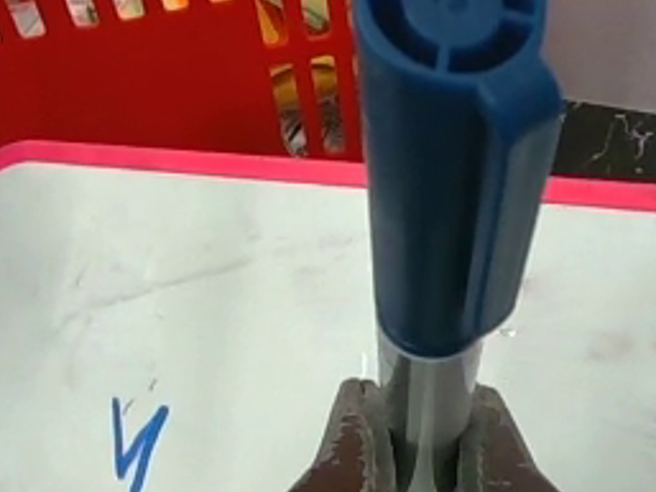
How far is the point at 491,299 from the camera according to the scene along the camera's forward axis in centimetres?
8.5

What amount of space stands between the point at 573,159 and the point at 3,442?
39.9 cm

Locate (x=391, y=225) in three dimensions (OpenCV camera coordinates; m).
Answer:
(0.005, -0.002, 0.077)

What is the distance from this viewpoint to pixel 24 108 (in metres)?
0.37

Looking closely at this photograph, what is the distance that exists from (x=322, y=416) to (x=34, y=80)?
19.7 centimetres

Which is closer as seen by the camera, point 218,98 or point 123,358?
point 123,358

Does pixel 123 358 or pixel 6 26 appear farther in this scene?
pixel 6 26

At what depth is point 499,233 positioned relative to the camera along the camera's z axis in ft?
0.24

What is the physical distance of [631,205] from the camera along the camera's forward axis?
206 mm

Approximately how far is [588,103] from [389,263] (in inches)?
22.10

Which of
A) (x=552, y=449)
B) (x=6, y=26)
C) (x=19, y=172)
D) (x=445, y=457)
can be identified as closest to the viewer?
(x=445, y=457)

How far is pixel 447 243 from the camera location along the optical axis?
0.245 feet

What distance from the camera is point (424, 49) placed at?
61 millimetres

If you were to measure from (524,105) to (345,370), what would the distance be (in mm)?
164

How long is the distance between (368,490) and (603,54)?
1.741 ft

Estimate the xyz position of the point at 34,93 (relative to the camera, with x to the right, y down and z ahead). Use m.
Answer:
(-0.101, -0.053, 0.364)

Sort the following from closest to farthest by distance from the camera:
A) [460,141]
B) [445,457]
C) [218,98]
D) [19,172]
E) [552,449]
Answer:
[460,141]
[445,457]
[552,449]
[19,172]
[218,98]

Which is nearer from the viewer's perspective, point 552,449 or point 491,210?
point 491,210

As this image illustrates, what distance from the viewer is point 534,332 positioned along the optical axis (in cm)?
20.6

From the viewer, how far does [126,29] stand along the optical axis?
0.35 meters

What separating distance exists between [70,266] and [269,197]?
0.184ft

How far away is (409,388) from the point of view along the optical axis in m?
0.10

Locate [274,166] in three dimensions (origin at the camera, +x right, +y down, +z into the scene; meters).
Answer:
(-0.012, -0.019, 0.244)
